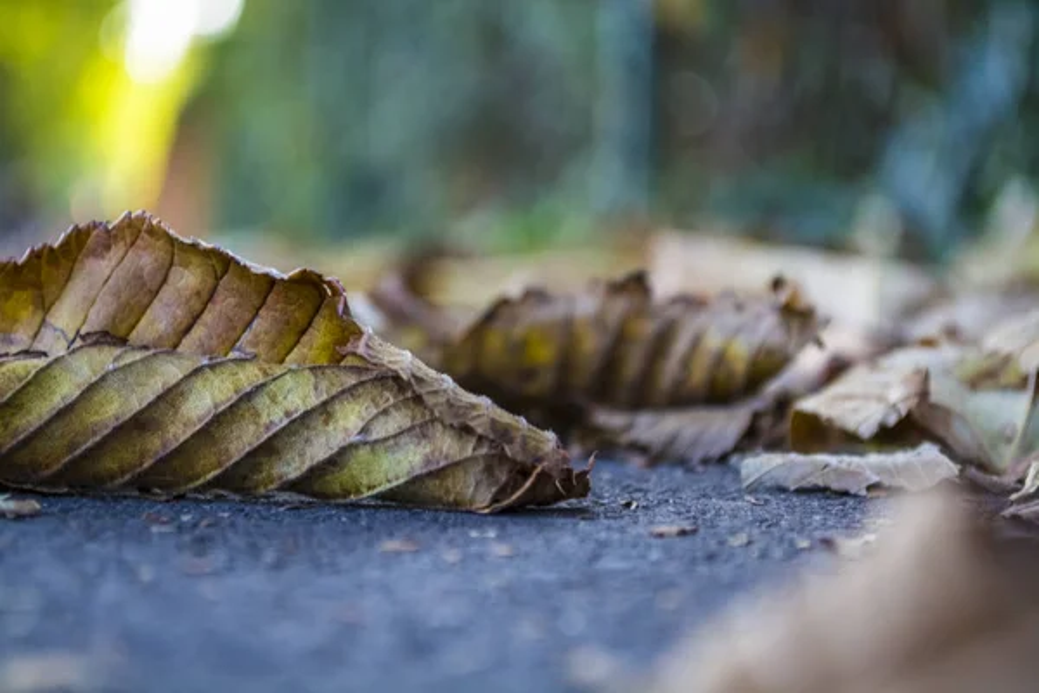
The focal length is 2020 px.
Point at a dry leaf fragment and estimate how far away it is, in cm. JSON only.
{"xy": [631, 347], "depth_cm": 49.0}
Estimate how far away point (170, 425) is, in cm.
37.2
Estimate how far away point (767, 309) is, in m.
0.489
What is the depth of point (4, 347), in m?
0.378
